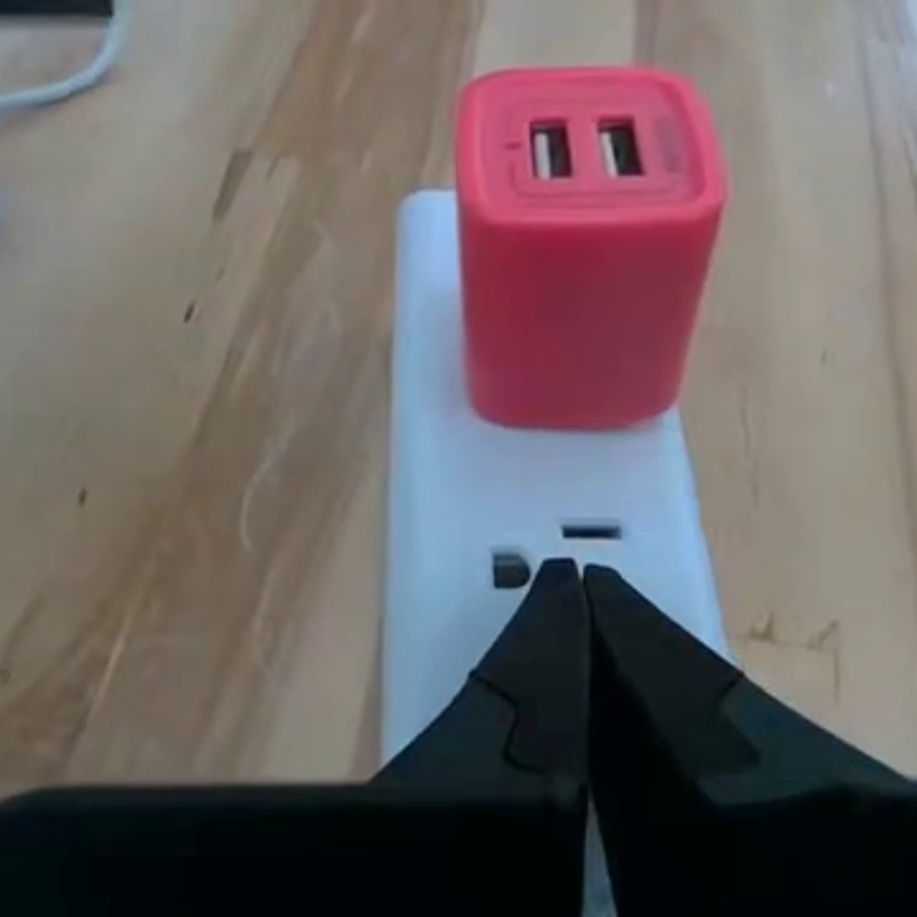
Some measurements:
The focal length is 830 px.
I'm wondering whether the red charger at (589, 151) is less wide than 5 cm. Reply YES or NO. YES
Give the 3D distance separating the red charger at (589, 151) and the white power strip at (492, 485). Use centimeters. 4.6
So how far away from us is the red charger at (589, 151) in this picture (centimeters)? 10.2
